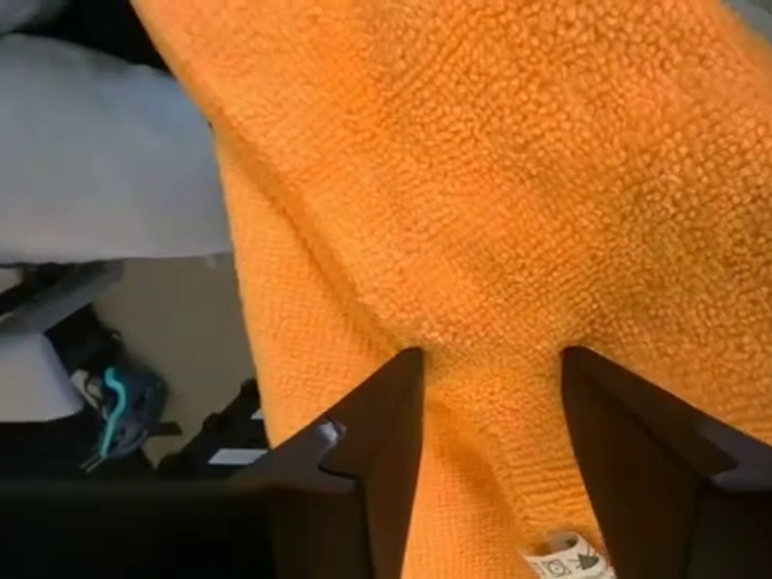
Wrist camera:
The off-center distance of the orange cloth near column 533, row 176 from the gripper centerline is 0.003 metres to the right.
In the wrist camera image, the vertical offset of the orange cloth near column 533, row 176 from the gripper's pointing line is 0.041 metres up.
